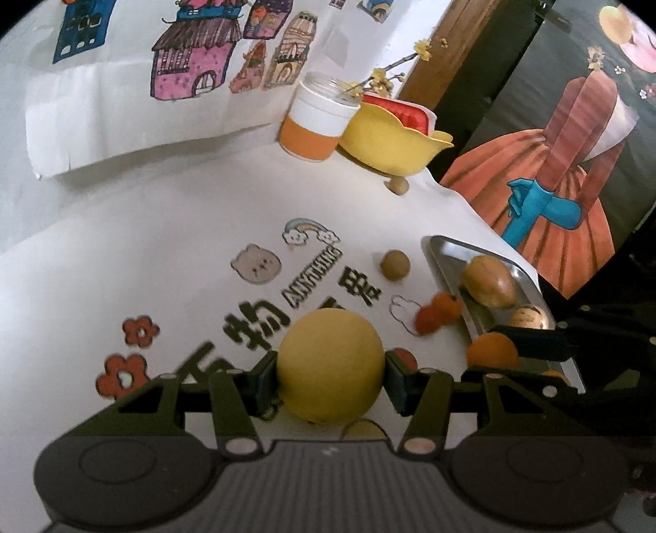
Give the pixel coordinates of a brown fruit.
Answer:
(490,285)

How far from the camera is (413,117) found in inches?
15.04

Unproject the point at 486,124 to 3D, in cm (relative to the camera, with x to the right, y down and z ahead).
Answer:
(40.5, -41.5, 63.4)

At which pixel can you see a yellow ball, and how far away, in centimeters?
(330,367), 11.9 centimeters

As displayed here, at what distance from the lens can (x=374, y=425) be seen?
16.8cm

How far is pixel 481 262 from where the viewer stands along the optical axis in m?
0.29

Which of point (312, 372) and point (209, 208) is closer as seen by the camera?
point (312, 372)

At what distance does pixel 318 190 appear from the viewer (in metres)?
0.33

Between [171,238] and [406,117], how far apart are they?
36.4 centimetres

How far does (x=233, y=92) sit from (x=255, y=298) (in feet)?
0.63

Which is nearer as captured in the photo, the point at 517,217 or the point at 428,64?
the point at 428,64

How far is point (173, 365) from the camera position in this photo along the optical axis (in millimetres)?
141

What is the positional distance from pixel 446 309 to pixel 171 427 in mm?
237

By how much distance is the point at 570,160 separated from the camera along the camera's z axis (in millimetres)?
576

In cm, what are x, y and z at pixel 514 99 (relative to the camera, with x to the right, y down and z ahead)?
(46.9, -47.2, 56.3)

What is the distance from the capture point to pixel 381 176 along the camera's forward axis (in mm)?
447

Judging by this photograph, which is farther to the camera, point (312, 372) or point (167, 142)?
point (167, 142)

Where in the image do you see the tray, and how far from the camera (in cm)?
(446, 250), 35.7 cm

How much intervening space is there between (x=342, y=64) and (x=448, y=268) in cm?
35.0

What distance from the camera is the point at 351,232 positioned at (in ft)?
0.99
